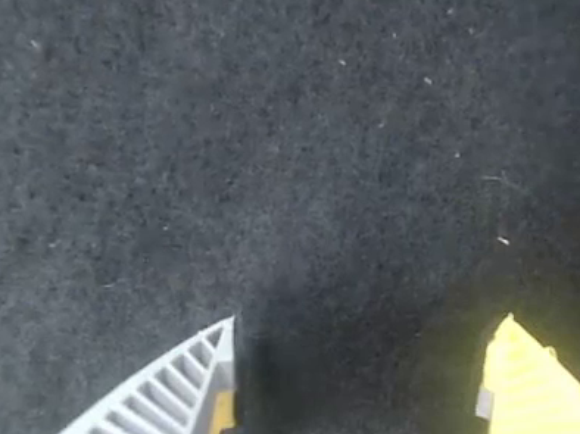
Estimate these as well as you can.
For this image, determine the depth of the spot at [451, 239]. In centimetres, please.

Roughly 12.4 centimetres.

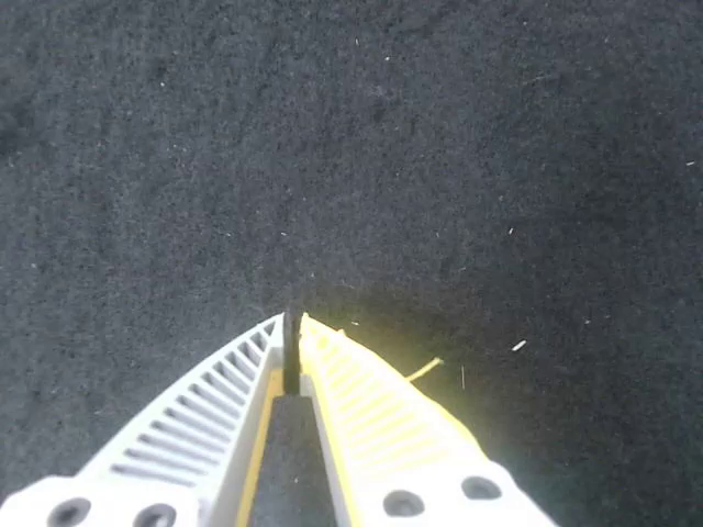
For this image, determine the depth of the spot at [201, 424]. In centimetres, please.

Roughly 8.9 centimetres.

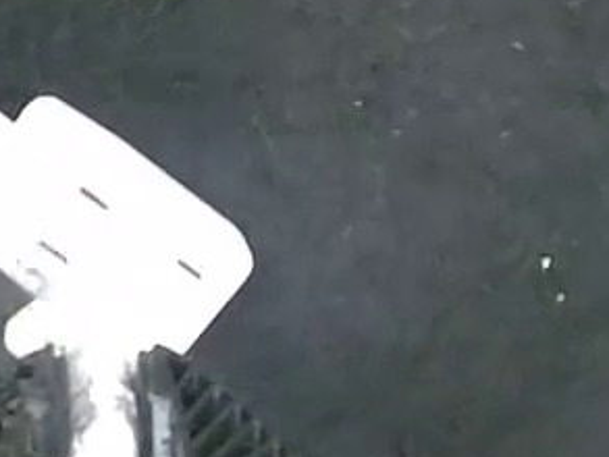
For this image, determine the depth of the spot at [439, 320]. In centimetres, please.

Roughly 20.6 centimetres.

